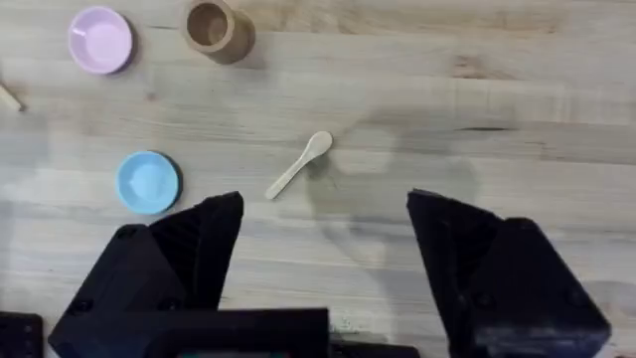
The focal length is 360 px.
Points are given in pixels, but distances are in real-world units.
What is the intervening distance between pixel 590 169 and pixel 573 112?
0.070 meters

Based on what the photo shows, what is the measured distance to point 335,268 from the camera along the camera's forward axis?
0.454m

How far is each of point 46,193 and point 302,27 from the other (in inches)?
15.32

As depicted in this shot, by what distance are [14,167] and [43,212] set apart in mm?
68

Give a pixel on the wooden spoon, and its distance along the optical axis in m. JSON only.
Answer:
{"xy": [299, 164], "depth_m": 0.443}

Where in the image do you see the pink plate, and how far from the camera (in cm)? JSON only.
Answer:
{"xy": [100, 41], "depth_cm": 44.2}

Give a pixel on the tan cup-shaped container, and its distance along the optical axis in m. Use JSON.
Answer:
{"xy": [214, 31], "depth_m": 0.426}

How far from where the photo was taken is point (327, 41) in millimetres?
432

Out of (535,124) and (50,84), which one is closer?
(535,124)

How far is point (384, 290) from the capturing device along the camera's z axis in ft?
1.485

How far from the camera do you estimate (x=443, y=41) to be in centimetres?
42.4

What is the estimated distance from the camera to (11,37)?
452 mm

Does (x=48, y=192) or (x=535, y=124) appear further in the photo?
(x=48, y=192)

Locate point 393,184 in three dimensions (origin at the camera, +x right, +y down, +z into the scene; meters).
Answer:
(0.086, 0.013, 0.441)

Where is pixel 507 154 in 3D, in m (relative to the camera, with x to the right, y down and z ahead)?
(0.219, -0.023, 0.431)

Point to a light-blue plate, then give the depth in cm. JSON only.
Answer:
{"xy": [147, 181], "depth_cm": 45.4}

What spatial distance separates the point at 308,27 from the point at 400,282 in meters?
0.330

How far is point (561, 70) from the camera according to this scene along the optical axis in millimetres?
420

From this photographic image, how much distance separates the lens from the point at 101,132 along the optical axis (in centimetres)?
45.6

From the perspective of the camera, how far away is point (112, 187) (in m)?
0.462
